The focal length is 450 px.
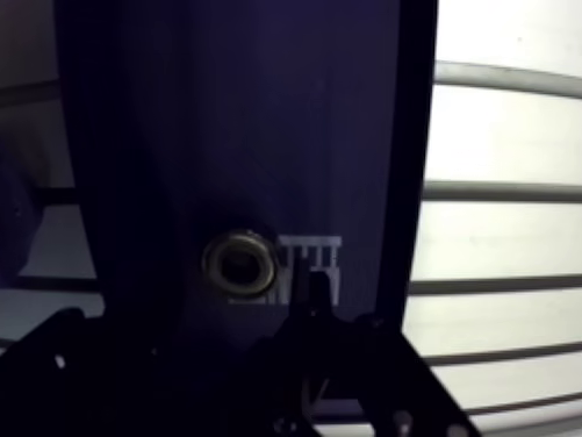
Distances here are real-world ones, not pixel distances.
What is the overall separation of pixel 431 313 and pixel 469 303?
0.020m

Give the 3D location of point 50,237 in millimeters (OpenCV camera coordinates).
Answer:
(-120, 9, 199)

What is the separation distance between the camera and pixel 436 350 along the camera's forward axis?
22.0 centimetres

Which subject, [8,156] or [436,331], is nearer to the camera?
[8,156]

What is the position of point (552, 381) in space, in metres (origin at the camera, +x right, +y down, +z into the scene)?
(0.165, 0.103, 0.233)

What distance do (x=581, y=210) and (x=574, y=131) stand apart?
0.136ft

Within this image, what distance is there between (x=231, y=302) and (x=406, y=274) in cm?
8.1

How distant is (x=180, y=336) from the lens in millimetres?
210

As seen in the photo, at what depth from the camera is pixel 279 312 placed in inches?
7.96

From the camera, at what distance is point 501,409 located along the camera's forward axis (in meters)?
0.246

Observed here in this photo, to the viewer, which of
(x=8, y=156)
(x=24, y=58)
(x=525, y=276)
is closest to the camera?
(x=24, y=58)

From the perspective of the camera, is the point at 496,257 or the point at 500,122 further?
the point at 496,257

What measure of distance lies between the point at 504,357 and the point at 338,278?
119 mm

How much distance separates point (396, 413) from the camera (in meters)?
0.089

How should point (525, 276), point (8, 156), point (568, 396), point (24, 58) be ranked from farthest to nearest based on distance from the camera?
point (568, 396)
point (525, 276)
point (8, 156)
point (24, 58)

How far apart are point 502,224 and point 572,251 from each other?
4.7cm

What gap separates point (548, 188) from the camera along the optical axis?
18.0cm

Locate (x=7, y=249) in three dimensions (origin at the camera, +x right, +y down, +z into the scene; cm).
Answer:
(-14.0, 1.4, 18.6)

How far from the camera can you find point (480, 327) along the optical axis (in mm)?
213

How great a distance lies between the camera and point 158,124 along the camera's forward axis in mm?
164

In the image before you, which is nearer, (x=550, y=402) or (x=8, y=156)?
(x=8, y=156)

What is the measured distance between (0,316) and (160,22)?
0.200 meters

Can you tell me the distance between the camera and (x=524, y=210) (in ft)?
0.597
